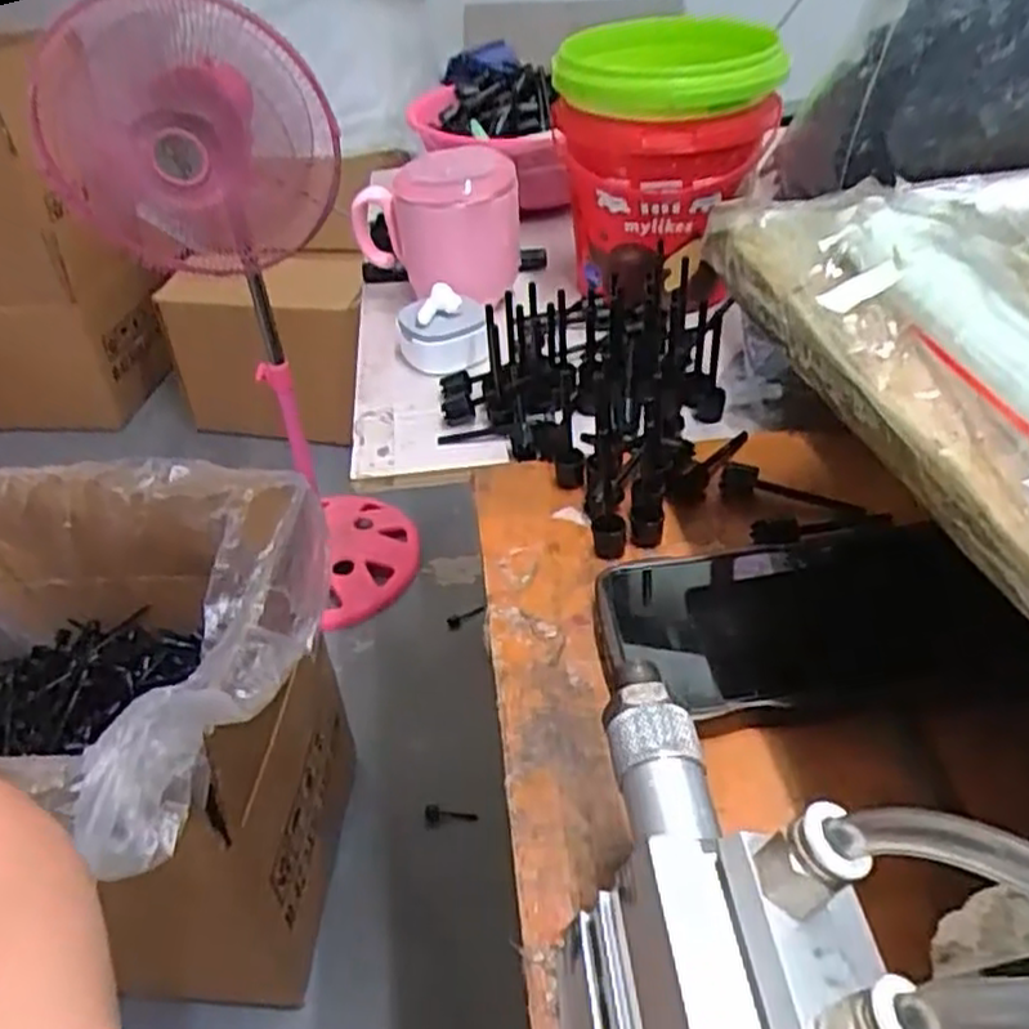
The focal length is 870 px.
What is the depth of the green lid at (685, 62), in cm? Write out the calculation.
Edge pixels: (551, 68), (789, 68)
Real span ≈ 13.9 cm
Apparent span = 789 - 551 = 238 px
Depth = focal length · real span / apparent span = 870 · 13.9 / 238 = 50.8 cm
